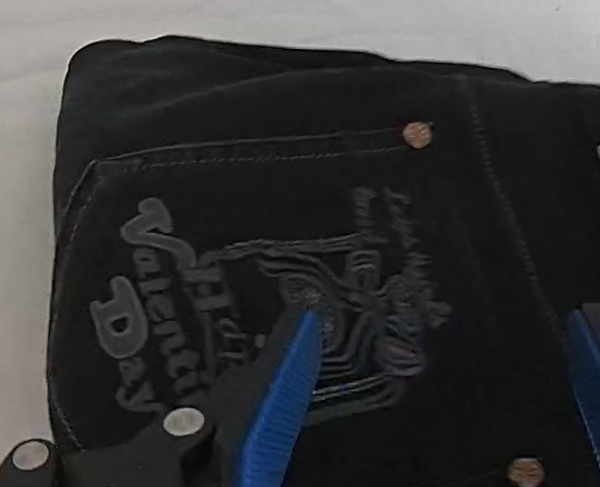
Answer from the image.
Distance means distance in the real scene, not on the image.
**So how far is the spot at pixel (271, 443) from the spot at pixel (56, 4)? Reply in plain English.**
In the real scene, the spot at pixel (271, 443) and the spot at pixel (56, 4) are separated by 11.1 inches, point to point.

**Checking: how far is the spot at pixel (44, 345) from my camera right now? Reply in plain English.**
From the lens, the spot at pixel (44, 345) is about 7.5 inches away.

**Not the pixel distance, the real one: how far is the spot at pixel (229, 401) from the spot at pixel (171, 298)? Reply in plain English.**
The segment joining the spot at pixel (229, 401) and the spot at pixel (171, 298) has a length of 2.8 inches.

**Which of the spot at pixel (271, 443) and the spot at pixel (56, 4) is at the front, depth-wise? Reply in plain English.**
Of the spot at pixel (271, 443) and the spot at pixel (56, 4), the one in front from the camera's view is the spot at pixel (271, 443).

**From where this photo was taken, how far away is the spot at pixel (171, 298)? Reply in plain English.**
The range from the camera to the spot at pixel (171, 298) is 6.2 inches.

